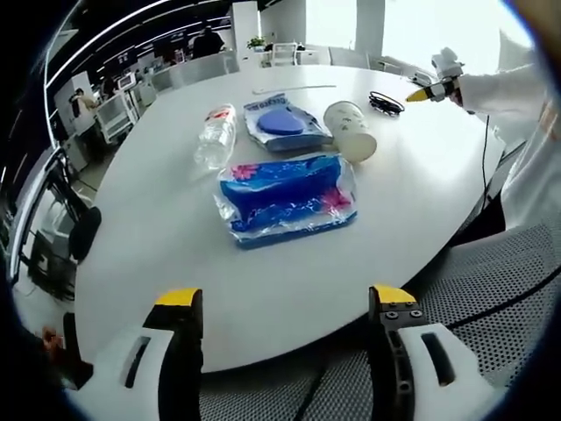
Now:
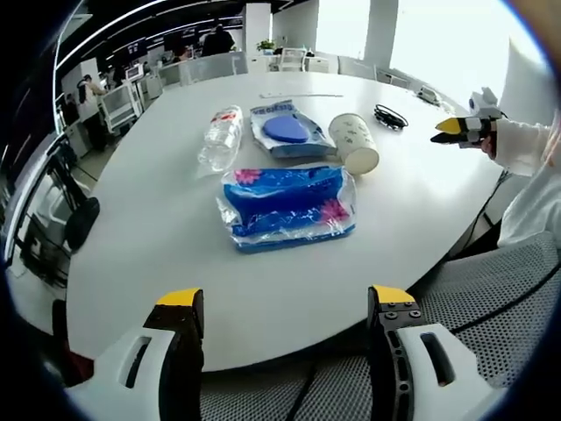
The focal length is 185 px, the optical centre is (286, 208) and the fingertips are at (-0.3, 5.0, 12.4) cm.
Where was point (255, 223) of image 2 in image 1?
[254, 217]
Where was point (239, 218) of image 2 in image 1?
[238, 214]
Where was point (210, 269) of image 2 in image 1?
[212, 268]
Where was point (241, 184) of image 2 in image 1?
[238, 180]
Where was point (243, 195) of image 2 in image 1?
[240, 190]
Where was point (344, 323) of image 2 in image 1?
[348, 316]
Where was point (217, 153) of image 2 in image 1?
[213, 151]
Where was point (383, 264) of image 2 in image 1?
[387, 252]
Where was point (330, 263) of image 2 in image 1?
[333, 254]
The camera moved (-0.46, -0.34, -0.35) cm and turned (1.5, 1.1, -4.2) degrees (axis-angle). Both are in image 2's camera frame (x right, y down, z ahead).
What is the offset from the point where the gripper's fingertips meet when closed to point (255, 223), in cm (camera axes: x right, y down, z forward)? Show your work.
Same point in image 1: (254, 217)
Lens distortion: small
Without the rotation = (254, 217) rotated by (-1.5, -1.1, 4.2) degrees = (250, 219)
Parallax in x = 250 - 255 = -5 px, too small to triangulate
Depth ≈ 18.0 cm
Right of the camera = (x - centre x) * depth / focal length = (255 - 286) * 18.0 / 185 = -3.0 cm
Down from the camera = (y - centre y) * depth / focal length = (223 - 208) * 18.0 / 185 = 1.5 cm
Offset = (right, down, depth) - fingertips = (-3.0, 1.5, 18.0) - (-0.3, 5.0, 12.4) = (-2.7, -3.5, 5.6) cm
Between the fingers? no
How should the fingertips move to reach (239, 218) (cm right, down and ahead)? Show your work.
Same point in image 1: (238, 214)
Lens distortion: small
Without the rotation = (238, 214) rotated by (-1.5, -1.1, 4.2) degrees = (234, 215)
Parallax in x = 234 - 239 = -5 px, too small to triangulate
Depth ≈ 17.9 cm
Right of the camera = (x - centre x) * depth / focal length = (239 - 286) * 17.9 / 185 = -4.5 cm
Down from the camera = (y - centre y) * depth / focal length = (218 - 208) * 17.9 / 185 = 1.0 cm
Offset = (right, down, depth) - fingertips = (-4.5, 1.0, 17.9) - (-0.3, 5.0, 12.4) = (-4.2, -4.0, 5.5) cm
Between the fingers? no
